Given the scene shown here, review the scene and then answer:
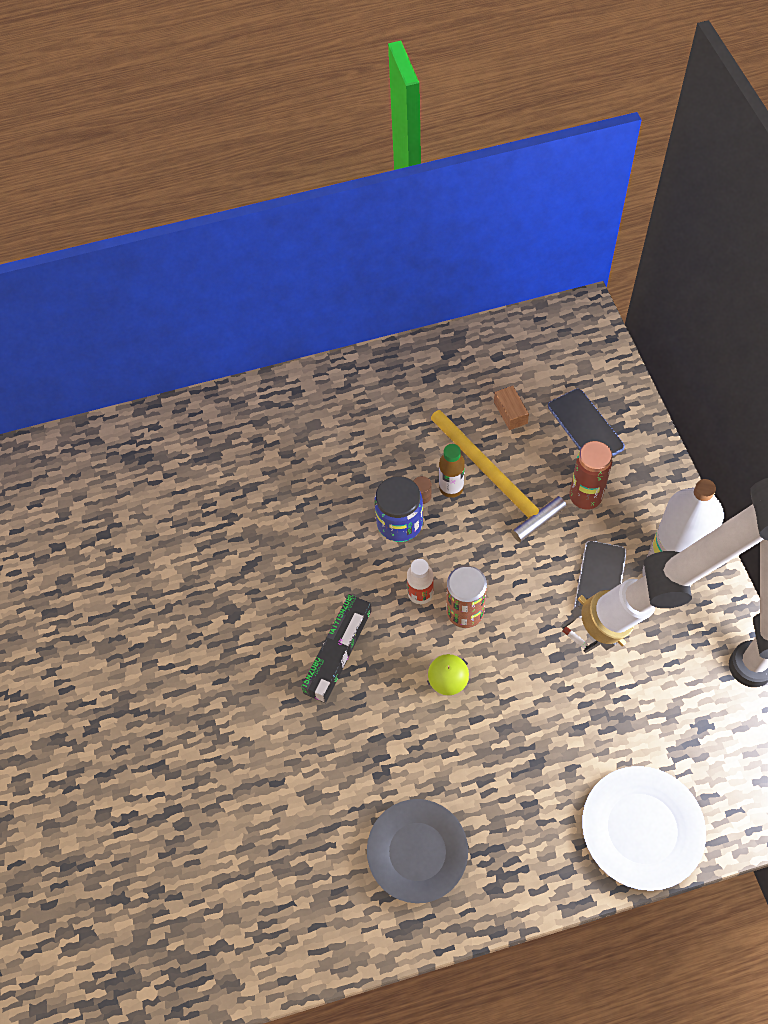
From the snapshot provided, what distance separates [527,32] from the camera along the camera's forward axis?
396.6 centimetres

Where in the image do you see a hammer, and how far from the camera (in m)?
[501, 481], 1.989 m

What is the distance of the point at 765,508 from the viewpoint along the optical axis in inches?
51.43

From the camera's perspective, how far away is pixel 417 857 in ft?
5.573

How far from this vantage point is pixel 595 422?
2.060 m

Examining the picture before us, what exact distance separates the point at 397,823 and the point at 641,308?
47.85 inches

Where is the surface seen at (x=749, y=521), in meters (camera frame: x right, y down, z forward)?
(0.451, 0.012, 1.335)

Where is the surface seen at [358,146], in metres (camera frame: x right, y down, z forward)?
(-0.088, -1.260, 3.729)

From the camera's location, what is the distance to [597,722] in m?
1.792

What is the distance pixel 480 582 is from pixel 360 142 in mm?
2408

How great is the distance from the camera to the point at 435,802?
1.725m

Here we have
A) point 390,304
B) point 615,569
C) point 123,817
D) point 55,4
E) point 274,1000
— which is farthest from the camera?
point 55,4

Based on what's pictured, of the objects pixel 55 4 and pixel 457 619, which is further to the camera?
pixel 55 4

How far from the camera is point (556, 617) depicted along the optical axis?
1.884m

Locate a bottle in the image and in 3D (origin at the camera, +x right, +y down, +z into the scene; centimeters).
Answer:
(451,471), at (12.0, -7.2, 192.4)

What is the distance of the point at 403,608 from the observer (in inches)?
74.99

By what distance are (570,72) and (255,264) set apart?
2420mm

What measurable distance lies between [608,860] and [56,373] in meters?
1.290

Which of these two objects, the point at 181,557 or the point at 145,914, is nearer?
the point at 145,914
